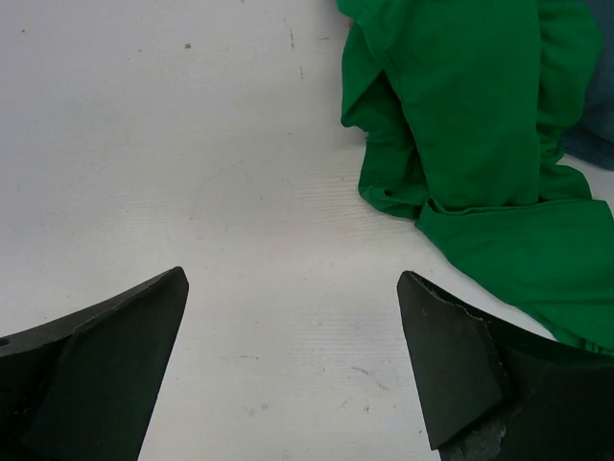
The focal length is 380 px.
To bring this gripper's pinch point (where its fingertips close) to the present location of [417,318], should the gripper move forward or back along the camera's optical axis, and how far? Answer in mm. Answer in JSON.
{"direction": "back", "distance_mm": 22}

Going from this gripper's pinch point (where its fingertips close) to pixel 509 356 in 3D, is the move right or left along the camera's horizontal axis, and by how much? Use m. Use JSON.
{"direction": "right", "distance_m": 0.046}

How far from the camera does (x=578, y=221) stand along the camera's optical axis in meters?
0.301

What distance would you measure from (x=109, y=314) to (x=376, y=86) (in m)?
0.261

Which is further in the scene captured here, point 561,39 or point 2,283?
point 2,283

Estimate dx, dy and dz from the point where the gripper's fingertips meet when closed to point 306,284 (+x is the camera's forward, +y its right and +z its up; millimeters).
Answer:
(217, 6, -31)

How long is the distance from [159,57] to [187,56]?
0.032 metres

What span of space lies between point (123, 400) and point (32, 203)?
0.425 m

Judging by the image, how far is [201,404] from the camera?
0.382 m

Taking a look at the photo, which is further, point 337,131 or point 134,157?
point 134,157

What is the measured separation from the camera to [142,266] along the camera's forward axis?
39.7cm

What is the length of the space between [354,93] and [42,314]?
40.9 cm

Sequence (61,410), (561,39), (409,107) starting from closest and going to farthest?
(61,410) < (561,39) < (409,107)

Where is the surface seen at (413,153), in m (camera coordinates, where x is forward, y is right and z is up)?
(0.332, 0.094, 0.073)

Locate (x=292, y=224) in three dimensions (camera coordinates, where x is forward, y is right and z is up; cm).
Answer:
(37.0, -1.5, 1.2)

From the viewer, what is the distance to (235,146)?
38.1cm

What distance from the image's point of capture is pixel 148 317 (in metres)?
0.115

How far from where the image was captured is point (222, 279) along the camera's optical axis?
38.1cm

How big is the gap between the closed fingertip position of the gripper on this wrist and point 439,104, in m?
0.182

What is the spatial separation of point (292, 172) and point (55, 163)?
10.76 inches

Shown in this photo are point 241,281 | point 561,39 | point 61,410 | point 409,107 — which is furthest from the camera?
point 241,281

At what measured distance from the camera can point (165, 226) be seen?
0.393 metres

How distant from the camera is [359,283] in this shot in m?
0.357

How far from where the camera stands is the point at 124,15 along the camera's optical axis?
407 mm

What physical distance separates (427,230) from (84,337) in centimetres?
28.5

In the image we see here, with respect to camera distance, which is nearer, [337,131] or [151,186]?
[337,131]

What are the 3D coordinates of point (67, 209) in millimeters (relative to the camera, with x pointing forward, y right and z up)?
(414, -267, 29)
